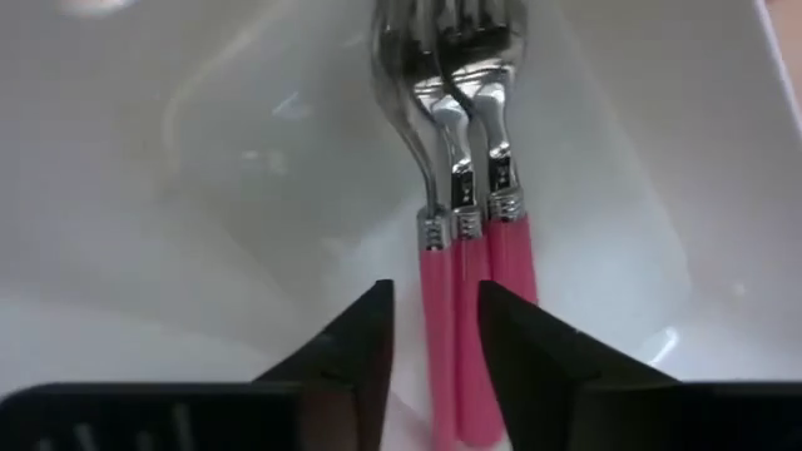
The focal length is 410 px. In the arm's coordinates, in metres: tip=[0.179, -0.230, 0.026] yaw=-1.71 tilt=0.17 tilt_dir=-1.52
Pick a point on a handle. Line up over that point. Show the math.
Handle: at (435, 258)
Where the gripper would land: (431, 281)
Offset right in the picture ~ 0.002 m
Offset up in the picture ~ 0.006 m
Picture right, in the arm's axes = (cos(yaw), sin(yaw)) = (cos(-1.71), sin(-1.71)) = (-0.139, -0.990)
Picture up, in the arm's axes = (-sin(yaw), cos(yaw)) = (0.990, -0.139)
Move = offset right * picture right + offset up * picture up = 0.002 * (-0.139, -0.990) + 0.006 * (0.990, -0.139) = (0.006, -0.003) m
Goal = tip + move = (0.179, -0.230) + (0.006, -0.003) = (0.185, -0.233) m
Distance to move = sqrt(0.006**2 + (-0.003)**2) = 0.007 m
Lined up already (within 0.02 m)? 0.007 < 0.02, so yes
